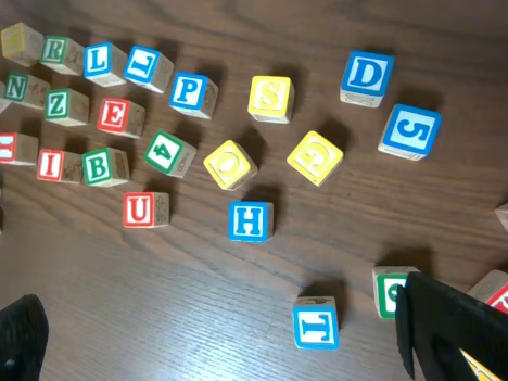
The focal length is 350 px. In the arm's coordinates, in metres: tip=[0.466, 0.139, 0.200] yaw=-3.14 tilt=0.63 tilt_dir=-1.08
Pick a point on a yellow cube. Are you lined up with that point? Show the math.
Yellow cube: at (315, 157)
Where the gripper would land if it went straight down: (293, 255)
Error right in the image ≈ 0.020 m
Error up in the image ≈ 0.074 m
Image right, in the arm's axes = (cos(yaw), sin(yaw)) = (cos(-3.14), sin(-3.14)) = (-1.000, -0.002)
Image up, in the arm's axes = (-sin(yaw), cos(yaw)) = (0.002, -1.000)
Move = error right × image right + error up × image up = 0.020 × (-1.000, -0.002) + 0.074 × (0.002, -1.000) = (-0.020, -0.074) m
Goal = tip + move = (0.466, 0.139) + (-0.020, -0.074) = (0.446, 0.065) m
Distance to move = √((-0.020)² + (-0.074)²) = 0.077 m
Lined up (within 0.02 m)? 0.077 ≥ 0.02, so no
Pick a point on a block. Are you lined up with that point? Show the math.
Block: at (370, 66)
Where the gripper would land if it went straight down: (293, 255)
Error right in the image ≈ 0.060 m
Error up in the image ≈ 0.138 m
Image right, in the arm's axes = (cos(yaw), sin(yaw)) = (cos(-3.14), sin(-3.14)) = (-1.000, -0.002)
Image up, in the arm's axes = (-sin(yaw), cos(yaw)) = (0.002, -1.000)
Move = error right × image right + error up × image up = 0.060 × (-1.000, -0.002) + 0.138 × (0.002, -1.000) = (-0.060, -0.138) m
Goal = tip + move = (0.466, 0.139) + (-0.060, -0.138) = (0.406, 0.001) m
Distance to move = √((-0.060)² + (-0.138)²) = 0.150 m
Lined up (within 0.02 m)? 0.150 ≥ 0.02, so no
